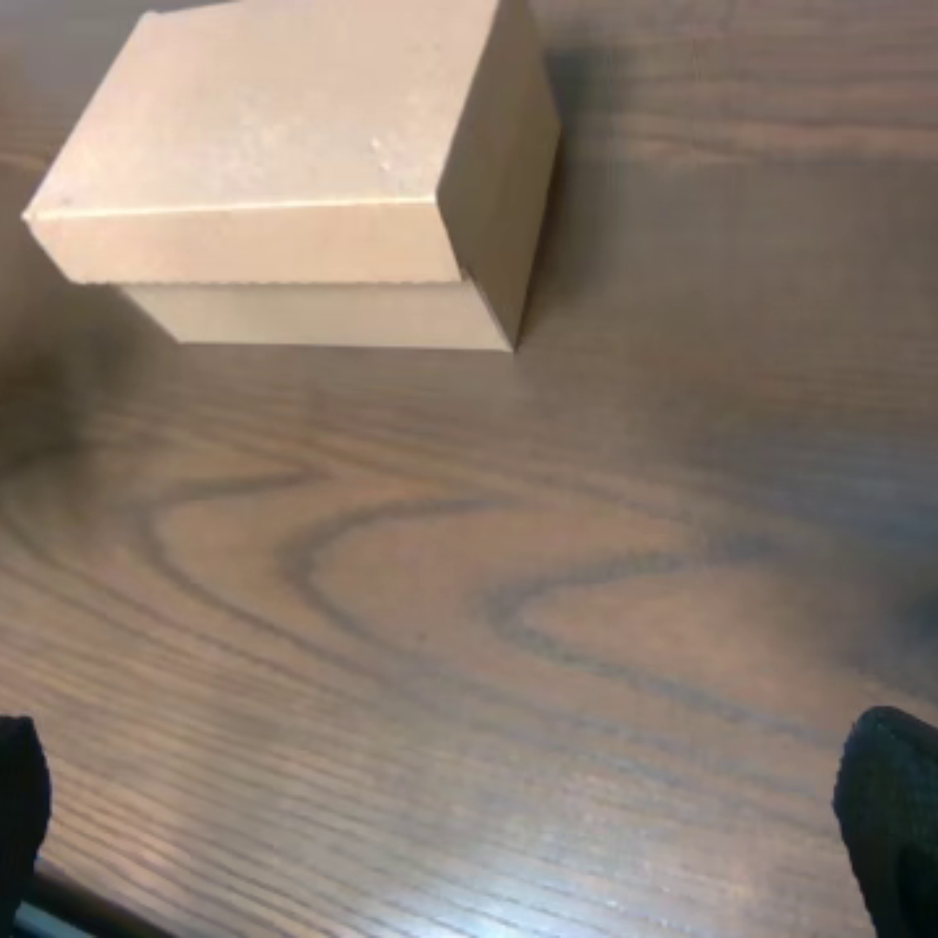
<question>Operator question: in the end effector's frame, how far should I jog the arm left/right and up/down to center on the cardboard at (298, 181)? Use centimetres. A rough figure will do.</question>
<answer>Left by 5 centimetres, up by 4 centimetres</answer>
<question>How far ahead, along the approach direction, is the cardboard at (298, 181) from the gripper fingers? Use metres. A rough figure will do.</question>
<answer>About 0.26 metres</answer>
